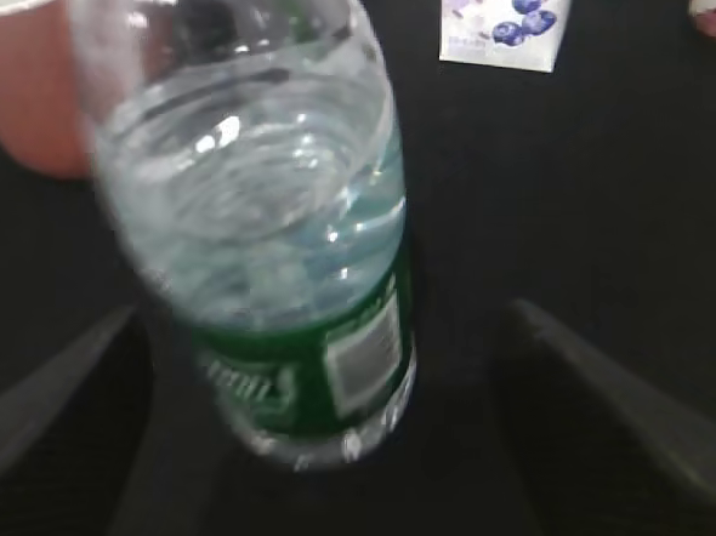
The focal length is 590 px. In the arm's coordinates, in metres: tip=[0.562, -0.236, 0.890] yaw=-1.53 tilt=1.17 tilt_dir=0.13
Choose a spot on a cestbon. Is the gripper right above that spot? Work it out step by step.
Cestbon: pixel (267, 238)
Going straight down, the gripper lands at: (324, 352)
Offset right in the picture ≈ -0.004 m
Offset up in the picture ≈ 0.005 m
Picture right, in the arm's axes = (cos(yaw), sin(yaw)) = (cos(-1.53), sin(-1.53)) = (0.041, -0.999)
Picture up, in the arm's axes = (-sin(yaw), cos(yaw)) = (0.999, 0.041)
Move = offset right × picture right + offset up × picture up = -0.004 × (0.041, -0.999) + 0.005 × (0.999, 0.041) = (0.005, 0.004) m
Target = tip + move = (0.562, -0.236) + (0.005, 0.004) = (0.567, -0.232) m
Length of the move = √(0.005² + 0.004²) = 0.006 m
Lined up (within 0.02 m)? 0.006 < 0.02, so yes
